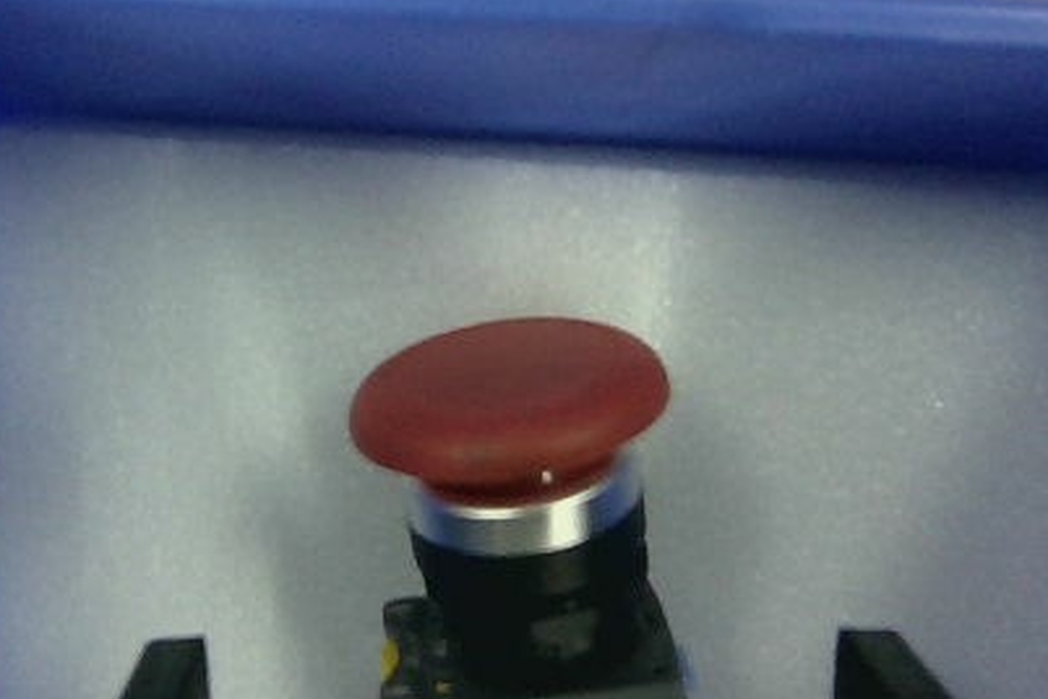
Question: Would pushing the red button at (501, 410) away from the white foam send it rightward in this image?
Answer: no

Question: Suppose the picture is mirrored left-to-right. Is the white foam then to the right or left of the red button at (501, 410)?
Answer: left

